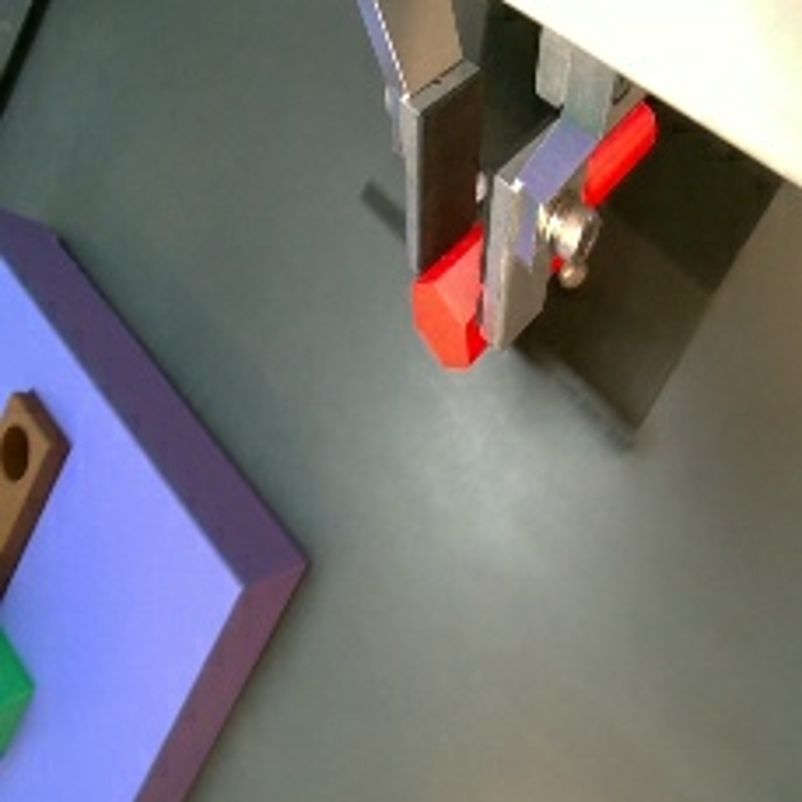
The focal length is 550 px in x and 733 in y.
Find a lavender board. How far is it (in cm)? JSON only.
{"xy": [148, 590], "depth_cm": 22.7}
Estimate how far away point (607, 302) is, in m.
0.222
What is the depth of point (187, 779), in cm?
26.6
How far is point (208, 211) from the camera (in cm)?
29.4
